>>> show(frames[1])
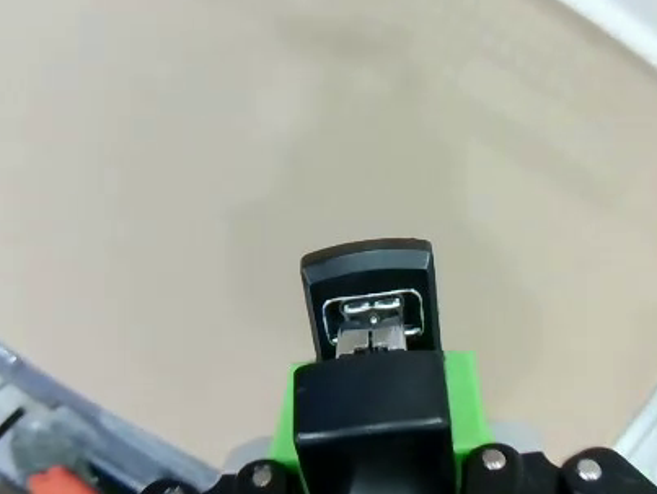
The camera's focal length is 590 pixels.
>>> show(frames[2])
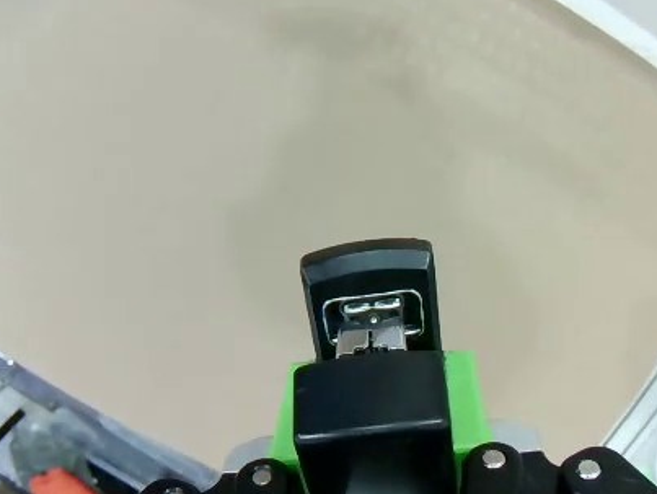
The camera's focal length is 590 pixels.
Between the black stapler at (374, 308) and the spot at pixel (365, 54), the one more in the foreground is the black stapler at (374, 308).
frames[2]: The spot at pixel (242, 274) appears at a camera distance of 40 cm.
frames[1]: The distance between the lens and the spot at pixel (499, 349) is 41 cm.
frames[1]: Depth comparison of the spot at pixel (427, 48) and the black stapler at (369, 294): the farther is the spot at pixel (427, 48).
